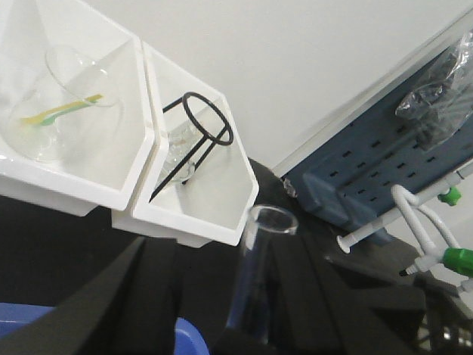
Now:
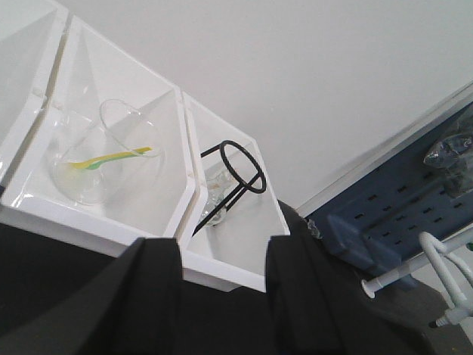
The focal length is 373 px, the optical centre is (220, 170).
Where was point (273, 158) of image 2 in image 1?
[245, 116]
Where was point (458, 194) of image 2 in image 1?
[430, 146]
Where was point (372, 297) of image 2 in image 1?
[348, 252]
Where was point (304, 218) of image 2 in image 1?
[279, 178]
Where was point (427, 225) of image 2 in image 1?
[401, 180]
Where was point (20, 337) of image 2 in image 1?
on the gripper
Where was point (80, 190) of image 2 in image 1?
[34, 146]
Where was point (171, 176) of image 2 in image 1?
[130, 128]
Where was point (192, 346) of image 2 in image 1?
hidden
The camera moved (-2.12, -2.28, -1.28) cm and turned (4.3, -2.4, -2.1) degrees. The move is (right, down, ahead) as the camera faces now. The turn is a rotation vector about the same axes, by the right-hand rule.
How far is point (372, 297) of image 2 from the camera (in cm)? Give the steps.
In image 1: (348, 252)
Lens distortion: small
Corrected for the turn = (348, 252) rotated by (-4.3, 2.4, 2.1) degrees = (365, 289)
Disparity in y = 289 - 297 = -8 px, too small to triangulate
Depth ≈ 84.2 cm
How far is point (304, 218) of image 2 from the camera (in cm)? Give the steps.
In image 1: (279, 178)
Lens distortion: small
Corrected for the turn = (279, 178) rotated by (-4.3, 2.4, 2.1) degrees = (295, 209)
Disparity in x = 295 - 304 = -9 px, too small to triangulate
Depth ≈ 84.7 cm
